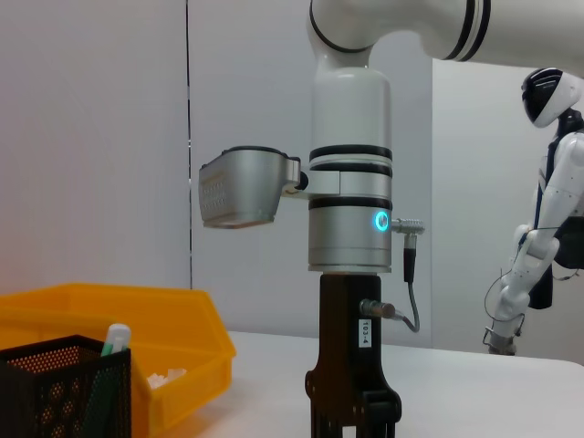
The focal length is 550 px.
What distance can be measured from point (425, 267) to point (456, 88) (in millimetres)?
1688

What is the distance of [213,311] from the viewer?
0.571m

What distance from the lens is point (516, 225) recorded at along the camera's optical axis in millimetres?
2315

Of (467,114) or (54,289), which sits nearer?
(54,289)

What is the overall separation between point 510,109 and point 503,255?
0.602 m

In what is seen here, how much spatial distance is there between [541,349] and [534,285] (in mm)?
679

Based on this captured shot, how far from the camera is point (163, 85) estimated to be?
0.863 meters

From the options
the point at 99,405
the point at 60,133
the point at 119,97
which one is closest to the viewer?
the point at 99,405

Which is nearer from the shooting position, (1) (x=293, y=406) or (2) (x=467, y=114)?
(1) (x=293, y=406)

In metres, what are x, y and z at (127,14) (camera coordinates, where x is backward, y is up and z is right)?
(-0.781, 0.289, -0.221)

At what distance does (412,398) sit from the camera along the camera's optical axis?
23.75 inches

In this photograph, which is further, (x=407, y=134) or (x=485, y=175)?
(x=485, y=175)

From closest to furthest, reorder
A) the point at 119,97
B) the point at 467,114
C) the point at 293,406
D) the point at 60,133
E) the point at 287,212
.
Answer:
the point at 293,406, the point at 60,133, the point at 119,97, the point at 287,212, the point at 467,114

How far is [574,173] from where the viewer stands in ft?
5.403

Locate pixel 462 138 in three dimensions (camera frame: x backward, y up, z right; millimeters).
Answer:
(-2331, 348, 734)

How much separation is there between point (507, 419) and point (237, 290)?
0.480 meters

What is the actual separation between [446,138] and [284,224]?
1.638 m

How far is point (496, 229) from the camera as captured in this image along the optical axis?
233.1 centimetres

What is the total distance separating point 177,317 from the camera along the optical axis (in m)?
0.579

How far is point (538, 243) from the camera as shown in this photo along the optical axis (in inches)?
68.57

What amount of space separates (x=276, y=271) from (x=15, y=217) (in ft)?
1.353

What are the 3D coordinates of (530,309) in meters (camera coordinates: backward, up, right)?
(-2.333, -0.367, 1.017)

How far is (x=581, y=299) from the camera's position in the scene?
2278mm
